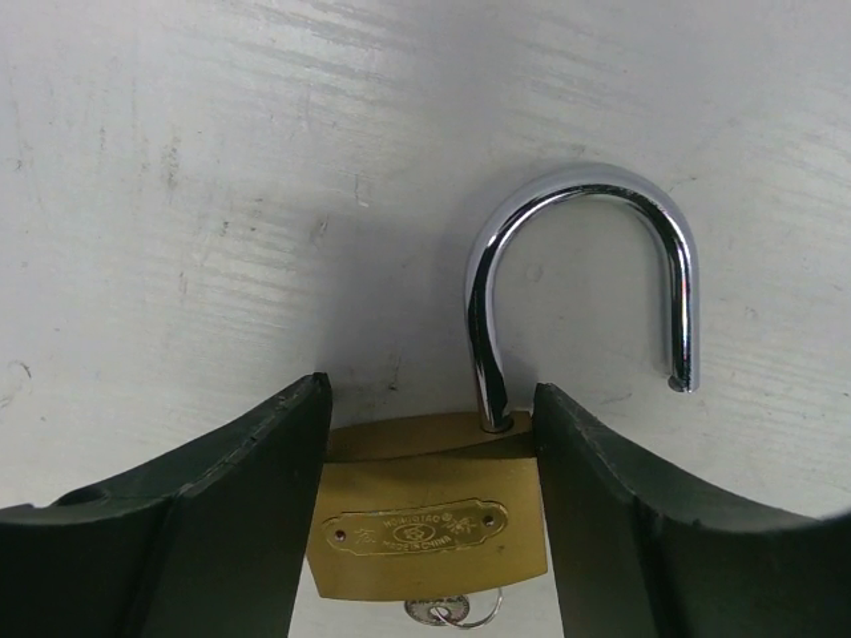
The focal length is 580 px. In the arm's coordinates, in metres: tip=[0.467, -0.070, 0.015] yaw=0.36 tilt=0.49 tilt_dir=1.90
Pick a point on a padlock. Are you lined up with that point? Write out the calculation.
Padlock: at (426, 524)
Going straight down, the gripper lands at: (429, 386)
Offset right in the image ~ 0.000 m
Offset up in the image ~ -0.032 m
Image right, in the arm's axes = (cos(yaw), sin(yaw)) = (cos(0.36), sin(0.36)) = (0.936, 0.352)
Image up, in the arm's axes = (-sin(yaw), cos(yaw)) = (-0.352, 0.936)
Move = offset right * image right + offset up * image up = 0.000 * (0.936, 0.352) + (-0.032) * (-0.352, 0.936) = (0.011, -0.030) m
New position = tip + move = (0.467, -0.070) + (0.011, -0.030) = (0.478, -0.100) m
Distance to move = sqrt(0.011**2 + (-0.030)**2) = 0.032 m
Lined up (within 0.02 m)? 0.032 >= 0.02, so no
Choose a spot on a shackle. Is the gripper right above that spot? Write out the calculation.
Shackle: at (595, 180)
Going straight down, the gripper lands at: (429, 386)
Offset right in the image ~ 0.038 m
Offset up in the image ~ 0.054 m
Image right, in the arm's axes = (cos(yaw), sin(yaw)) = (cos(0.36), sin(0.36)) = (0.936, 0.352)
Image up, in the arm's axes = (-sin(yaw), cos(yaw)) = (-0.352, 0.936)
Move = offset right * image right + offset up * image up = 0.038 * (0.936, 0.352) + 0.054 * (-0.352, 0.936) = (0.017, 0.064) m
New position = tip + move = (0.467, -0.070) + (0.017, 0.064) = (0.484, -0.006) m
Distance to move = sqrt(0.017**2 + 0.064**2) = 0.066 m
Lined up (within 0.02 m)? 0.066 >= 0.02, so no
